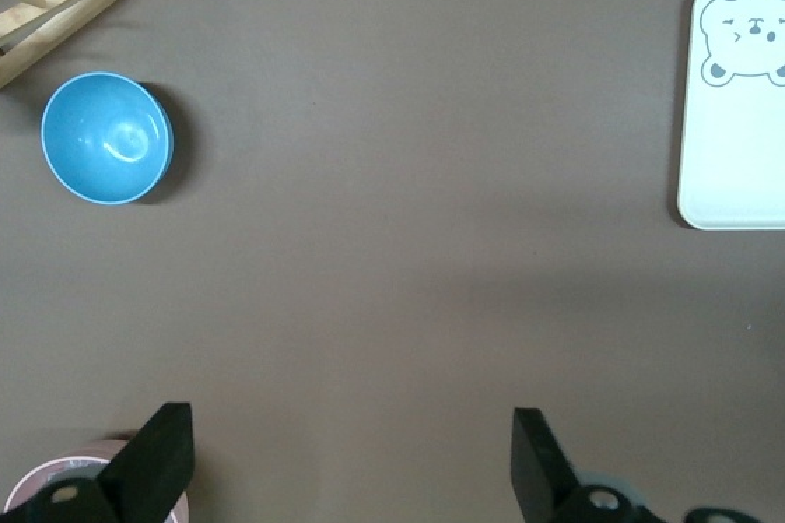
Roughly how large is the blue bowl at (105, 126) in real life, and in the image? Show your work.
Physical size ~ 13.1 cm
Edges: (61, 182), (148, 95)
Apparent size = sqrt((148 - 61)**2 + (182 - 95)**2) = 123 px
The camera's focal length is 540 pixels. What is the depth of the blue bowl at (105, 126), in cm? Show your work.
Depth = focal length * physical size / apparent size = 540 * 13.1 / 123 = 57.5 cm
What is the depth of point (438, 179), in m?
0.602
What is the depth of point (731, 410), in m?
0.636
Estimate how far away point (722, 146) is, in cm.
58.7
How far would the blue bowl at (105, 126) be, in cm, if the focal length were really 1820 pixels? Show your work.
Depth = focal length * physical size / apparent size = 1820 * 13.1 / 123 = 193.8 cm
